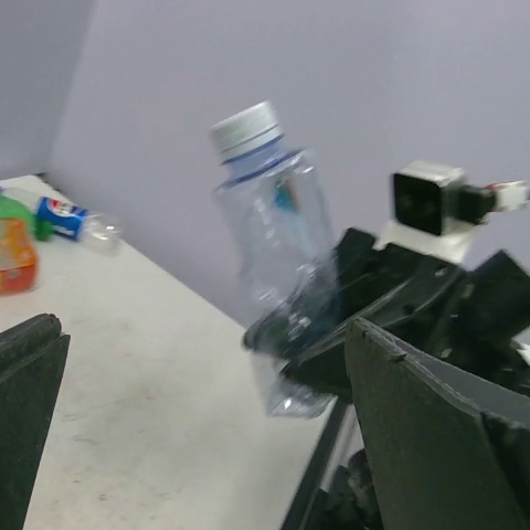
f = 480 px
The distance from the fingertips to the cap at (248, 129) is 11.7 centimeters.
